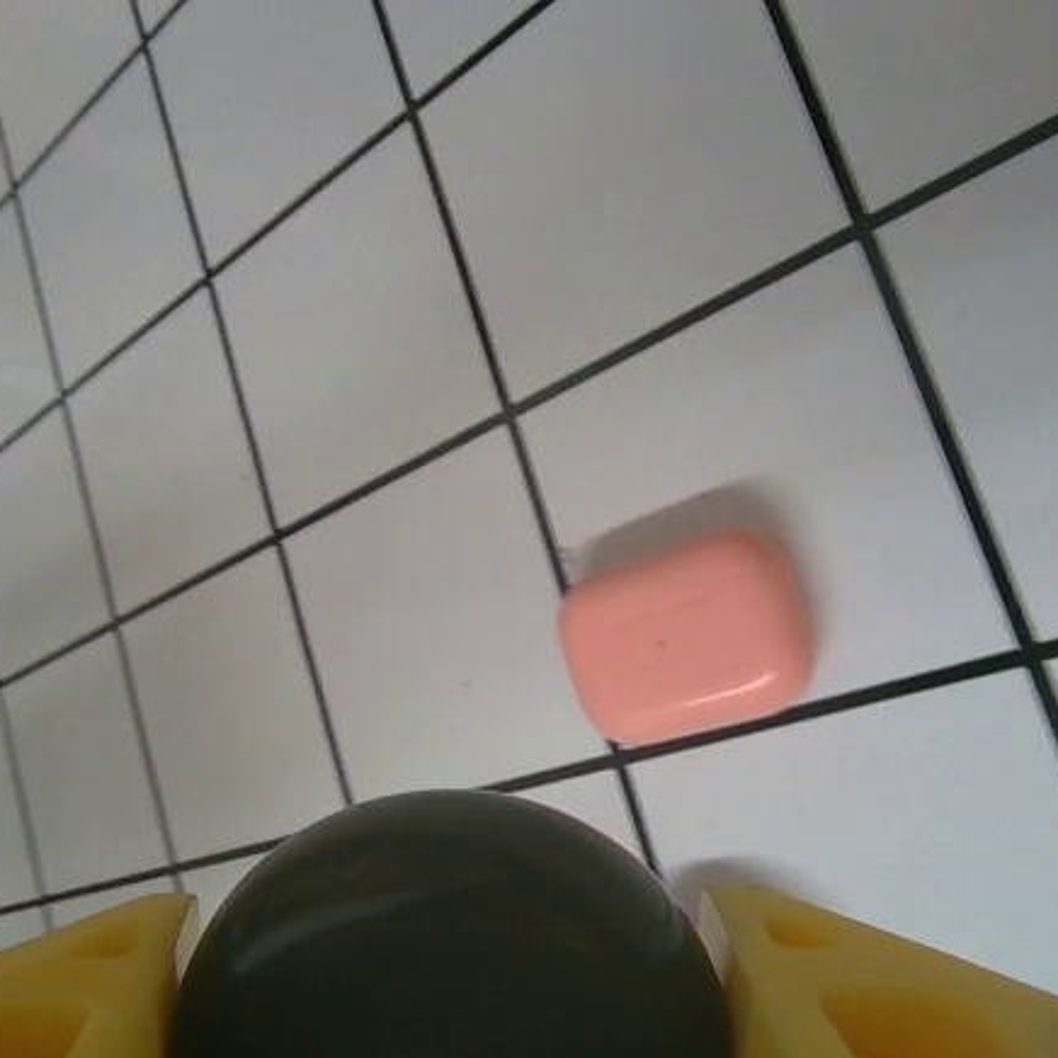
Query: Camera-to-pink case at (685, 641) range? Use inches. A rough figure will do.
Result: About 9in.
Query: The pink case at (685, 641) — how wide is it in reality? Use inches. A rough figure will do.
Result: About 2in.
